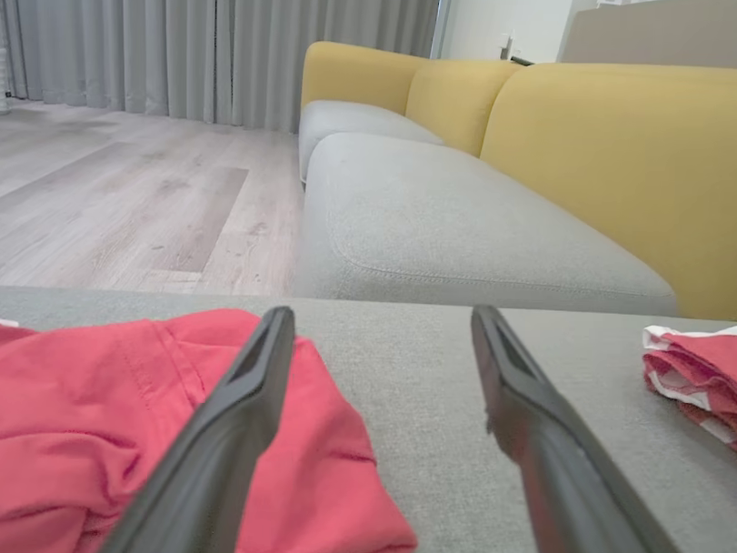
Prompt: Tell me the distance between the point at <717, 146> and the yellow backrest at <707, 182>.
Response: 5.8 cm.

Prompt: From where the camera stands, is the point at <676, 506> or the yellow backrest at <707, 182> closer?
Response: The point at <676, 506>.

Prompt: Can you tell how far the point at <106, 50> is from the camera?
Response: 304.9 cm.

